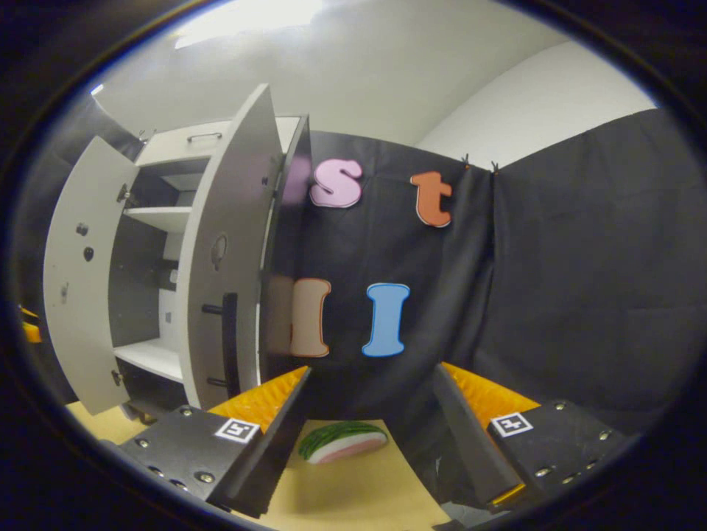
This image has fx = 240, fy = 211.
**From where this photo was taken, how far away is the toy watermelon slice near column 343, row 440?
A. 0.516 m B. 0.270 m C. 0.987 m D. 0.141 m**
A

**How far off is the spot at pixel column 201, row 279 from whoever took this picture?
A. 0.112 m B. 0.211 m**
B

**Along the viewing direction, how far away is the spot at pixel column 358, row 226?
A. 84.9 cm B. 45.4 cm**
A

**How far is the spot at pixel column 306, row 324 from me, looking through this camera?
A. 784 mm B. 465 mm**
A

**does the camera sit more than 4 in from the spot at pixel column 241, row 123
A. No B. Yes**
B

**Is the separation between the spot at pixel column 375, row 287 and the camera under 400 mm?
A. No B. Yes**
A

